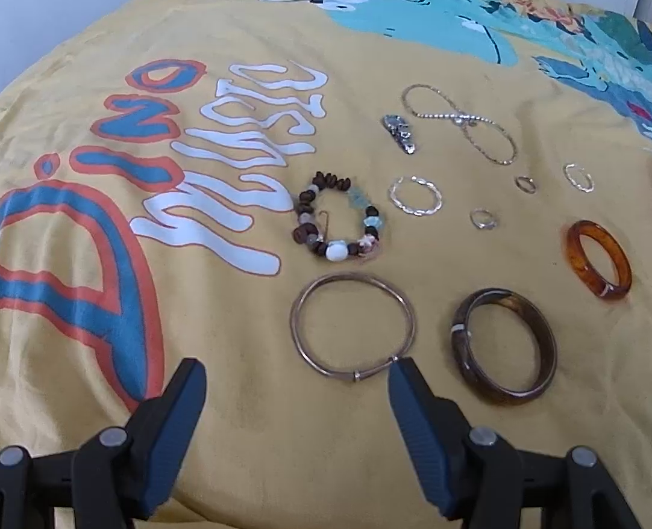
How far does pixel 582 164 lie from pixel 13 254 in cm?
54.5

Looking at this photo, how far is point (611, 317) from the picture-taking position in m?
0.219

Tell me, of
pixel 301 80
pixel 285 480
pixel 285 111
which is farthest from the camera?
pixel 301 80

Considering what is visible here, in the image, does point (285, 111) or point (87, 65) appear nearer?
point (285, 111)

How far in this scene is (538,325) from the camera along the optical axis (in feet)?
0.688

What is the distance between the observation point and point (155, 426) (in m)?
0.075

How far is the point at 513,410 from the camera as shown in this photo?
17.9cm

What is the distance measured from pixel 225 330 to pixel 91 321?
0.084 metres

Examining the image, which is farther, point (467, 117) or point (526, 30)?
point (526, 30)

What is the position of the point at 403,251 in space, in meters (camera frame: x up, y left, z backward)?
(0.008, -0.051, -0.239)

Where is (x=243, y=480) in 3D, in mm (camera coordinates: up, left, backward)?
(-104, 38, -153)

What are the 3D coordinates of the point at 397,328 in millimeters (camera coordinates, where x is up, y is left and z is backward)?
(-36, -41, -206)

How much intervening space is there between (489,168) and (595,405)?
21.5cm

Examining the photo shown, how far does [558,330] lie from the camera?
21.1 cm

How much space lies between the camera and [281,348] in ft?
0.633

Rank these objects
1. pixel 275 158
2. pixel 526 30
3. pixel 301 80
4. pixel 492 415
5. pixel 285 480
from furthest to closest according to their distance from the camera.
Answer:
pixel 526 30 > pixel 301 80 > pixel 275 158 > pixel 492 415 > pixel 285 480

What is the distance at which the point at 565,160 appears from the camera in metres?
0.325

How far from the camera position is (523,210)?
10.80 inches

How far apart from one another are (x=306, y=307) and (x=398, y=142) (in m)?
0.184

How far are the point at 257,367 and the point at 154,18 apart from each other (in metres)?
0.670

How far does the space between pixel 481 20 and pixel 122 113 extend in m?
0.662

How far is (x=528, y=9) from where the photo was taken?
0.729 m

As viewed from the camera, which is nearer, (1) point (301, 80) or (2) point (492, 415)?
(2) point (492, 415)
